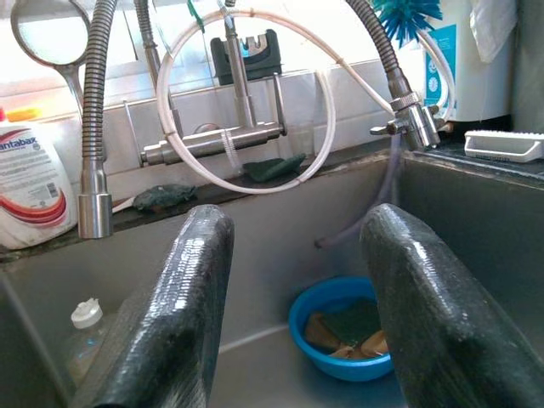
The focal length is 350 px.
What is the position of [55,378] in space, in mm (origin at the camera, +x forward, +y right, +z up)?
(404, -260, -211)

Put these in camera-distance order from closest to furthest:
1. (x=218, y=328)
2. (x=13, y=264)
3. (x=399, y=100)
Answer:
(x=218, y=328) < (x=399, y=100) < (x=13, y=264)

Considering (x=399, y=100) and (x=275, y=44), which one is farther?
(x=275, y=44)

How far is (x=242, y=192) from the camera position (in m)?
0.408

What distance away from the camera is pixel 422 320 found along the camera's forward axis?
6.4cm

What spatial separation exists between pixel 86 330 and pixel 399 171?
16.95 inches

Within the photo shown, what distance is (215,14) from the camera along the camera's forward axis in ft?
1.242

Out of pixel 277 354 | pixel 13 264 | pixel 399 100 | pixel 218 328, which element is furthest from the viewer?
pixel 277 354

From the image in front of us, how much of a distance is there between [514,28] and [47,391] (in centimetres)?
66.9

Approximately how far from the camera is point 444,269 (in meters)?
0.066

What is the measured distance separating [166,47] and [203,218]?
347 mm

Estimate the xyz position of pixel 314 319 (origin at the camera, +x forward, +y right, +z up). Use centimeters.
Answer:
(46.7, 5.8, -16.1)

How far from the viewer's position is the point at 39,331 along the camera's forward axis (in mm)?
389

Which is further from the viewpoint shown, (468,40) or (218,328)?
(468,40)

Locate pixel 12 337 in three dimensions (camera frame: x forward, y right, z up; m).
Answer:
(0.358, -0.276, -0.143)

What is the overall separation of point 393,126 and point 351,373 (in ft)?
0.898

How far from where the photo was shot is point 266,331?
1.598 ft

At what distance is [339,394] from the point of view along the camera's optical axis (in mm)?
386

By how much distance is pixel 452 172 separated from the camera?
1.265ft

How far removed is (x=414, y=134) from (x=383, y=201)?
19.4 cm

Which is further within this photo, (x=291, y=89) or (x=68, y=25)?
(x=291, y=89)

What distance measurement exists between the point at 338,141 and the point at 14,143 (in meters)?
0.400

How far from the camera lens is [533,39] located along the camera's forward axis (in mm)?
354
